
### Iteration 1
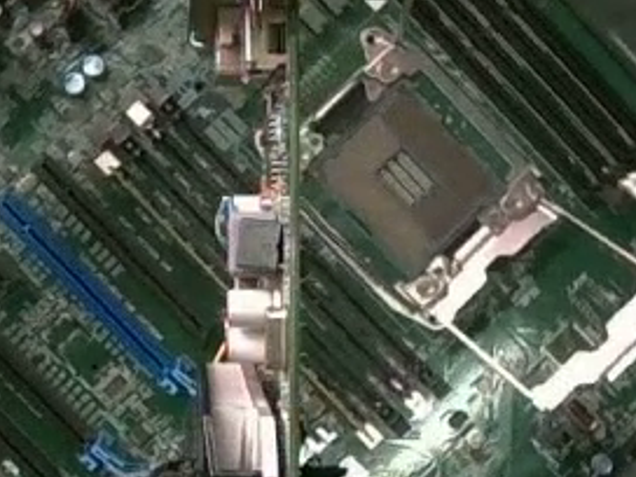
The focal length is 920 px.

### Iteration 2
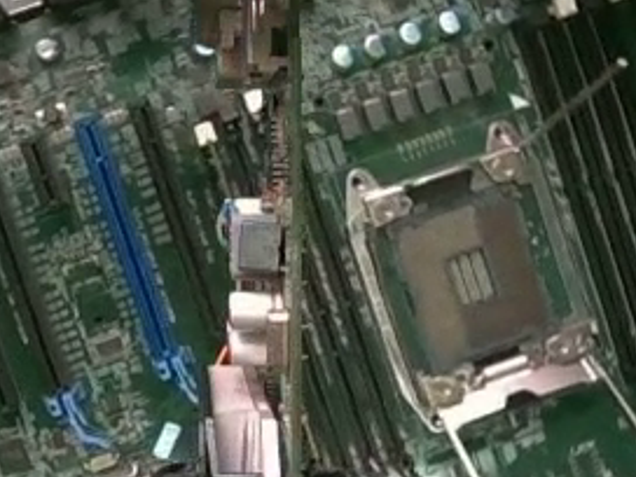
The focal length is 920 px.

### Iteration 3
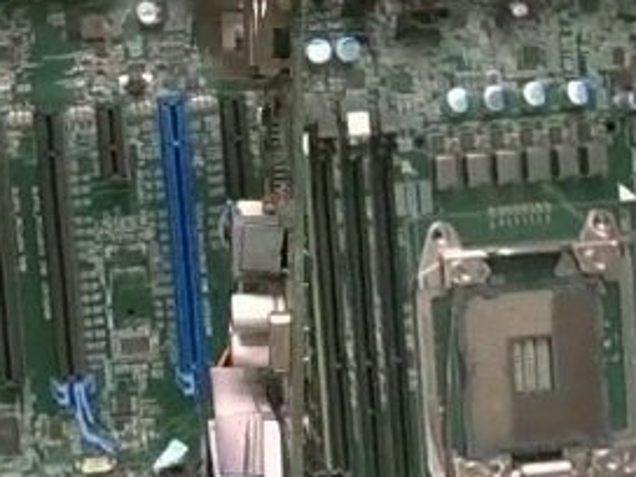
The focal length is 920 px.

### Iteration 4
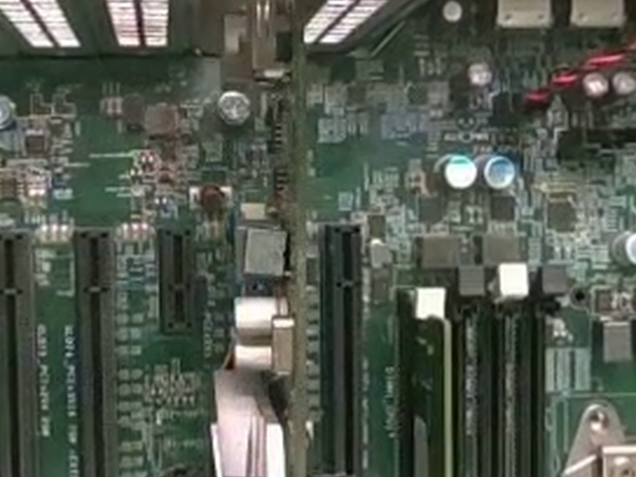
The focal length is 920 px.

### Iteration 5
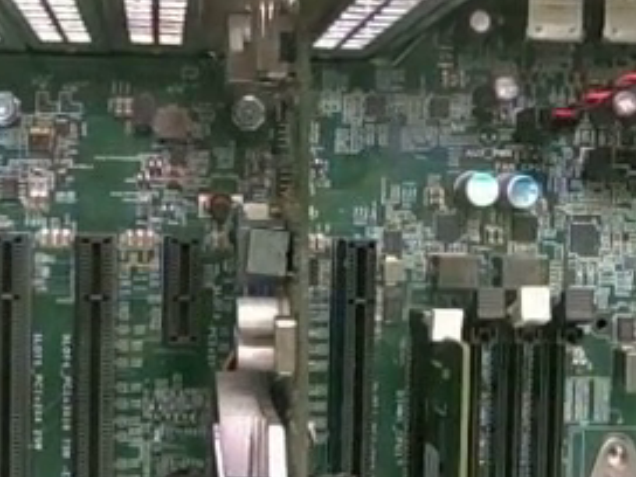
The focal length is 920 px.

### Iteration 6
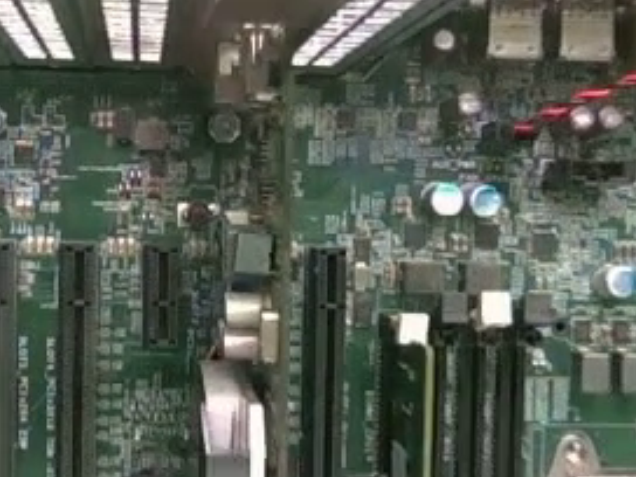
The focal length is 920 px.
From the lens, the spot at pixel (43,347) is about 22.3 cm away.
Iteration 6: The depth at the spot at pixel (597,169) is 23.7 cm.
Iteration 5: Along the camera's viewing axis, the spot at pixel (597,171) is 23.4 cm out.
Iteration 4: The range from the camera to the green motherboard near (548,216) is 24.4 cm.
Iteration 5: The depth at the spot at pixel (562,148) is 23.4 cm.
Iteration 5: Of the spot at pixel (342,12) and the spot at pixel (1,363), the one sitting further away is the spot at pixel (1,363).
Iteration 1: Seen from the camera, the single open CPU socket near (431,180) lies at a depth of 36.0 cm.
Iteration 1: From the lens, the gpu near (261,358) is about 15.5 cm away.
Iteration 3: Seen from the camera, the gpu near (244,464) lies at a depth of 14.4 cm.
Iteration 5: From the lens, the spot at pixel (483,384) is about 22.8 cm away.
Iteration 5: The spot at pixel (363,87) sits 22.6 cm from the camera.
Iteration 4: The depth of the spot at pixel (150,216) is 22.8 cm.
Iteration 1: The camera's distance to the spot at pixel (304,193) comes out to 35.3 cm.
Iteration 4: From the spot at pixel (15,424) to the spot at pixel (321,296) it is 8.3 cm.
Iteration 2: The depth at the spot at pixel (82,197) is 32.8 cm.
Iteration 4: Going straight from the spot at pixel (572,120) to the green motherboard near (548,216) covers 2.5 cm.
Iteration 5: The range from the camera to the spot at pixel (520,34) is 22.9 cm.
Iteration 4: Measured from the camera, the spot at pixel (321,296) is 23.4 cm away.
